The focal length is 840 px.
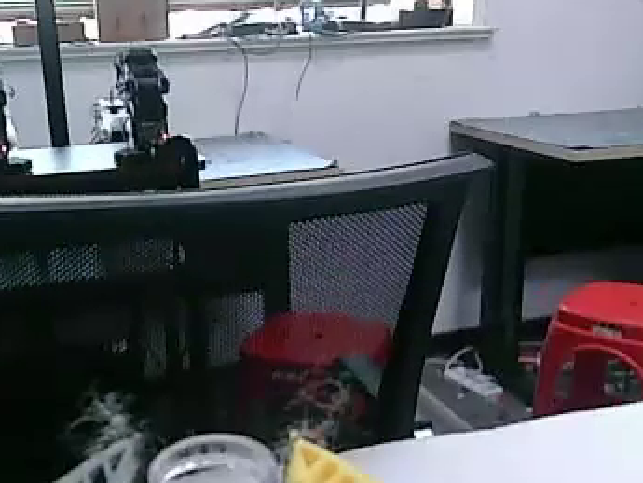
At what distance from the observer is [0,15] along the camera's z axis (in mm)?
2145

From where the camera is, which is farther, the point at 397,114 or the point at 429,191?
the point at 397,114

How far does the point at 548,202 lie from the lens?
229.2cm

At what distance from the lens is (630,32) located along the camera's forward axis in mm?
2481

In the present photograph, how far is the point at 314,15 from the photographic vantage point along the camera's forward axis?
2340mm

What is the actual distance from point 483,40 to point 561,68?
245 mm

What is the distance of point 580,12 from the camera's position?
2.44 meters

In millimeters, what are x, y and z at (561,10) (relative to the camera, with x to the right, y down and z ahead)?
(654, -632, 2424)

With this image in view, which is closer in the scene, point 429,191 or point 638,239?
point 429,191

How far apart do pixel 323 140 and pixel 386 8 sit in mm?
435

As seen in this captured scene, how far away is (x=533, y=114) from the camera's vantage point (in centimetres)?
246.9

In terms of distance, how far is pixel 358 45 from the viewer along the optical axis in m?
2.31

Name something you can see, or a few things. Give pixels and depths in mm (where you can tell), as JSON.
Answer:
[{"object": "red stool", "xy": [619, 342], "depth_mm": 1725}, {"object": "black chair", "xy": [198, 263]}]

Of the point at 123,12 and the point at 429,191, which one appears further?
the point at 123,12

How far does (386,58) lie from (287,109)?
0.995 ft

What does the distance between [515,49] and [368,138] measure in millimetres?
472

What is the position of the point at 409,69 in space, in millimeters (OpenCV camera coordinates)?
(238, -470, 2371)

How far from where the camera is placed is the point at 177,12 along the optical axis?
2.28 metres
